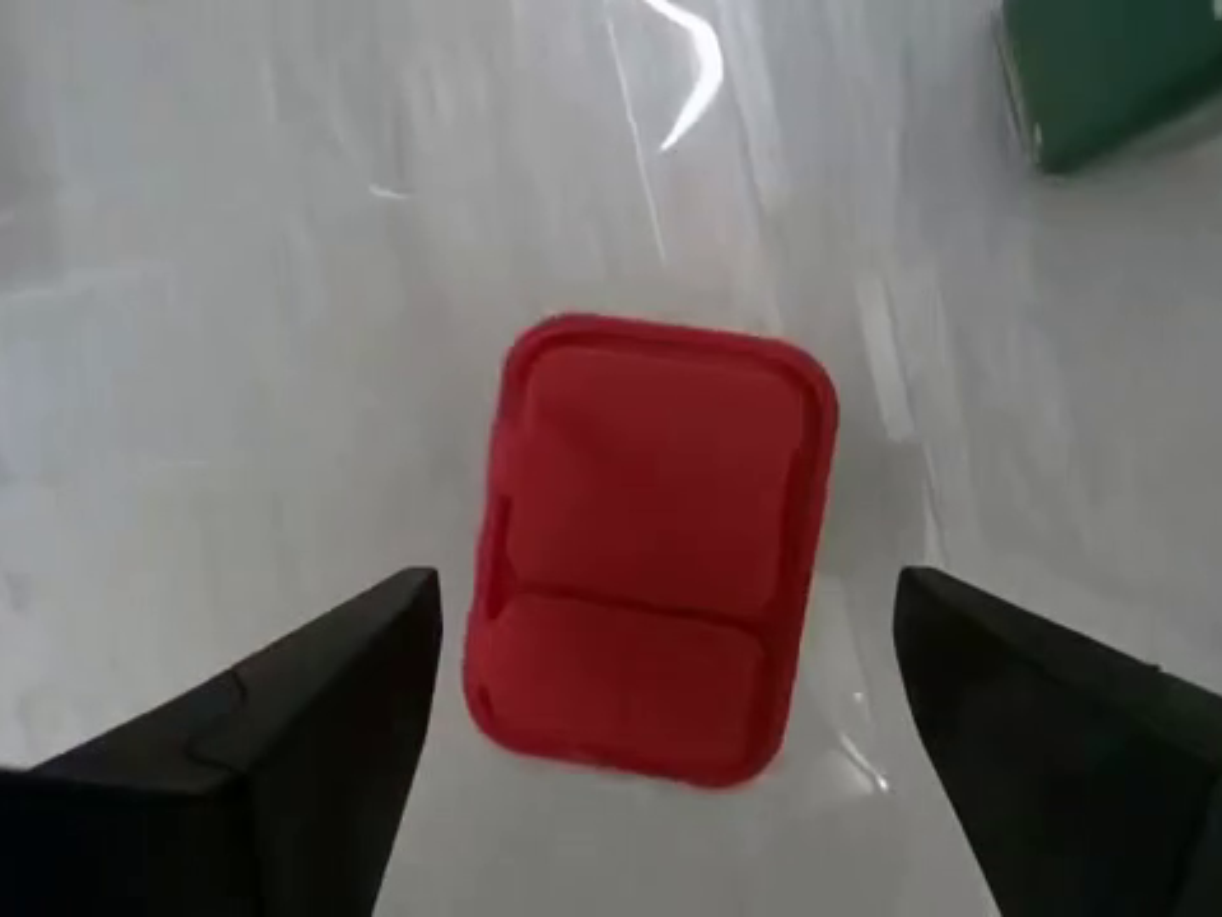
Question: Could a parallel gripper set to 6 cm close around the red-capped jar?
A) No B) Yes
Answer: B

